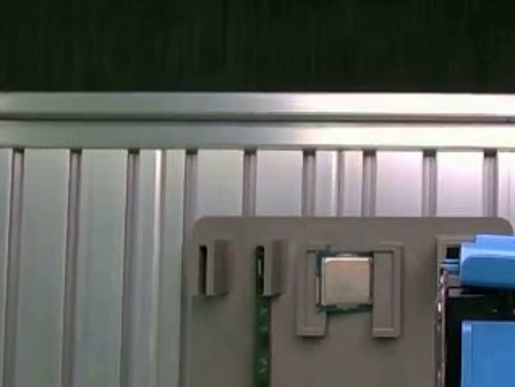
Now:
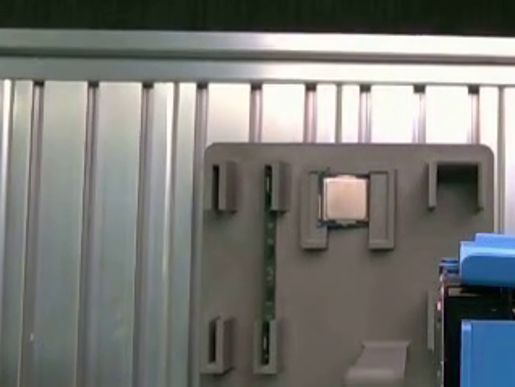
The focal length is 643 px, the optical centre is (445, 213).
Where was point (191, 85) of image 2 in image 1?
[180, 151]
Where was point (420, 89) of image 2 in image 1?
[430, 155]
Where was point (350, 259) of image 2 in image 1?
[352, 348]
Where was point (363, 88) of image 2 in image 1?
[367, 153]
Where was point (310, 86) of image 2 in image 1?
[308, 152]
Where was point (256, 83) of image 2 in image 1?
[250, 149]
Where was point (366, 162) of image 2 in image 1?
[370, 239]
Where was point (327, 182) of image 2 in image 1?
[327, 262]
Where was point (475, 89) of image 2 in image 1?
[492, 154]
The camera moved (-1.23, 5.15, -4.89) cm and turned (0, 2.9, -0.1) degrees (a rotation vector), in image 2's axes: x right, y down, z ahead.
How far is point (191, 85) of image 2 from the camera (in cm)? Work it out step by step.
Same point in image 1: (180, 151)
Lens distortion: small
With the camera's turn undone = (180, 151) rotated by (0, -2.9, 0.1) degrees = (141, 149)
Shift in y = 149 - 85 = 64 px
Pixels from centre = 149 - 213 = -64 px
Depth = (focal length * move down - pixels from centre * move ahead) / shift = (643 * 5.15 - (-64) * (-4.89)) / 64 = (3311.45 - 312.96) / 64 = 2998.49 / 64 = 46.9 cm
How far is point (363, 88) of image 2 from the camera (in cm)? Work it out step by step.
Same point in image 1: (367, 153)
Lens distortion: small
With the camera's turn undone = (367, 153) rotated by (0, -2.9, 0.1) degrees = (334, 152)
Shift in y = 152 - 88 = 64 px
Pixels from centre = 152 - 213 = -61 px
Depth = (focal length * move down - pixels from centre * move ahead) / shift = (643 * 5.15 - (-61) * (-4.89)) / 64 = (3311.45 - 298.29) / 64 = 3013.16 / 64 = 47.1 cm
